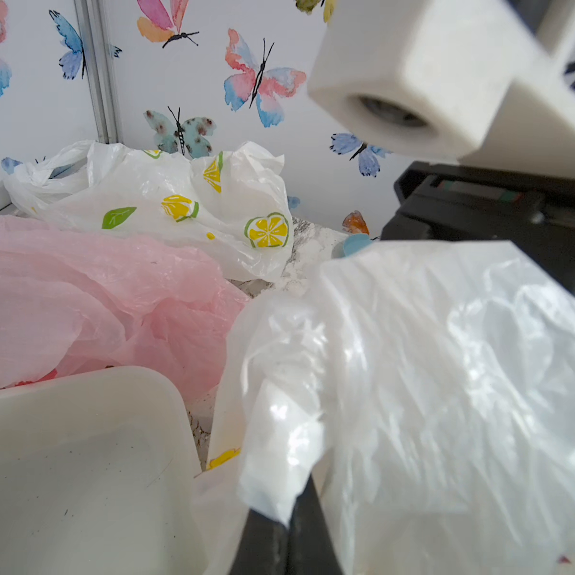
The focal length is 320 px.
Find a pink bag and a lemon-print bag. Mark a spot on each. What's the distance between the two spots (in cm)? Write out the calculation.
Pink bag: pixel (53, 302), depth ≈ 23.6 cm
Lemon-print bag: pixel (212, 204), depth ≈ 47.3 cm
Gap across the image ≈ 14.6 cm
Depth gap = 47.3 - 23.6 = 23.7 cm
Total distance = √(gap across the image² + depth gap²) = √(14.6² + 23.7²) = 27.8 cm
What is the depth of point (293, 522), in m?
0.067
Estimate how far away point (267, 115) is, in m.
0.616
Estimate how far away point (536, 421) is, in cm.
6.7
